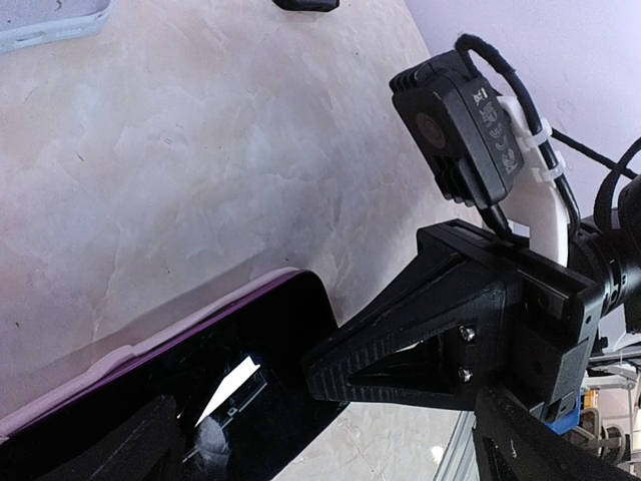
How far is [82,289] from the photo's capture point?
96 mm

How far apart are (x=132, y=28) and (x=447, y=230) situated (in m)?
0.173

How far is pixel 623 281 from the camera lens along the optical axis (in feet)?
0.421

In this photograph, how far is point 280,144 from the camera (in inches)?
7.01

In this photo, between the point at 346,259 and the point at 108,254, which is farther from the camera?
the point at 346,259

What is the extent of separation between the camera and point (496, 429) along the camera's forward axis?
0.257 feet

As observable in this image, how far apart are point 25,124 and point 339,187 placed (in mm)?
167

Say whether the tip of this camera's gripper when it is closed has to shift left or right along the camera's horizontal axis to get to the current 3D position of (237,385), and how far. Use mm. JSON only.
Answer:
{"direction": "left", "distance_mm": 32}

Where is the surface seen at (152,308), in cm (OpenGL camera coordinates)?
(-6.0, -2.4, -11.4)

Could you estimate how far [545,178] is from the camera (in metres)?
0.108

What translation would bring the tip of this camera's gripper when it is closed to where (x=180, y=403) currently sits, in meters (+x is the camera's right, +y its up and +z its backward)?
(-0.048, -0.004, -0.010)

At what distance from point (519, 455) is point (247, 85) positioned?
18.6 cm

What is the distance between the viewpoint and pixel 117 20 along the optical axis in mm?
112

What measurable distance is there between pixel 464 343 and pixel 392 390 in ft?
0.111

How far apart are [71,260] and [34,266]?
0.013 metres

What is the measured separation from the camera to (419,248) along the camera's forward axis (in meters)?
0.164

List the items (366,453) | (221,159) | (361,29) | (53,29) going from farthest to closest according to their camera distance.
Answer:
(361,29) > (366,453) > (221,159) > (53,29)

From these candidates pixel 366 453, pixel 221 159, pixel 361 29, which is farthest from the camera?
pixel 361 29

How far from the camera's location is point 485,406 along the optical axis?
8.7 centimetres

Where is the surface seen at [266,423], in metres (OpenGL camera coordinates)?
(-0.022, -0.073, -0.128)

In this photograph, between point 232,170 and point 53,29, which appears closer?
point 53,29

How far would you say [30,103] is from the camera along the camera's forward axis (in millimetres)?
85

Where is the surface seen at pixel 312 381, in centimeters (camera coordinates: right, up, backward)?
(-0.3, -5.2, -12.5)

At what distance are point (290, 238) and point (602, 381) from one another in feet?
4.784

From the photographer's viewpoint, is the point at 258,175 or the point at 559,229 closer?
the point at 559,229

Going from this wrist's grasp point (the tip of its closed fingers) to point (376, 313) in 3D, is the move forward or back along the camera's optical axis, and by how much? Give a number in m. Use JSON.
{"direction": "forward", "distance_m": 0.035}

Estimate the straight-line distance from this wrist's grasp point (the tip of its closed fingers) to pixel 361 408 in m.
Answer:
0.112
